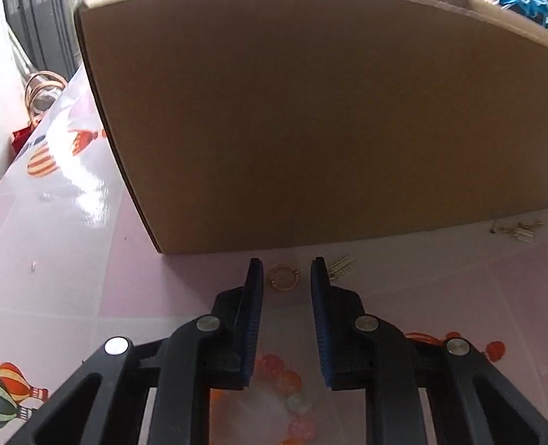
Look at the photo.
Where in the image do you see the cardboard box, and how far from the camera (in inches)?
(x=335, y=117), 3 inches

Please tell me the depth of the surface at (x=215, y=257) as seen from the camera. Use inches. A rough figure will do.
Approximately 6 inches.

